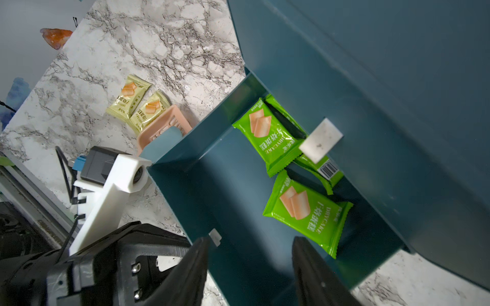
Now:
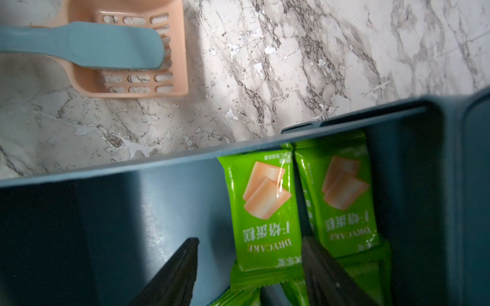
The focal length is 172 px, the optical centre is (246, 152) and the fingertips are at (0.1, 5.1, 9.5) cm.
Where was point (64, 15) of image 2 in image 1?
[140, 148]
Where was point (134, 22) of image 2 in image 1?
[164, 130]
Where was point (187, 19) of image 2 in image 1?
[183, 111]
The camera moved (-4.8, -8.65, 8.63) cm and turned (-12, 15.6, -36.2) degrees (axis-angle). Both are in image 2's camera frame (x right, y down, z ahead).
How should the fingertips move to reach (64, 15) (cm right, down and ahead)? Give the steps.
Same point in image 1: (140, 148)
Lens distortion: small
Without the rotation = (140, 148) rotated by (12, -15.6, 36.2) degrees = (97, 7)
Shift in x = 97 - 64 = 33 px
Pixels from centre = 97 - 246 = -149 px
Depth = (focal length * move right - pixels from centre * move ahead) / shift = (172 * (-4.8) - (-149) * 8.63) / 33 = (-825.6 - (-1285.87)) / 33 = 460.27 / 33 = 13.9 cm
Right of the camera ≈ -14.8 cm
Down from the camera ≈ -10.4 cm
From the fingertips = (right, down, depth) - fingertips = (-14.8, -10.4, 13.9) - (0.1, 5.1, 9.5) = (-14.9, -15.5, 4.4) cm
Between the fingers? no
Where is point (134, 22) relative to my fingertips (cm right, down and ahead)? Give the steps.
Same point in image 1: (164, 130)
Lens distortion: small, but non-square pixels can throw off triangulation
Depth by eye ≈ 17.0 cm
Right of the camera ≈ -11.1 cm
Down from the camera ≈ -12.1 cm
From the fingertips = (right, down, depth) - fingertips = (-11.1, -12.1, 17.0) - (0.1, 5.1, 9.5) = (-11.2, -17.2, 7.5) cm
Between the fingers? no
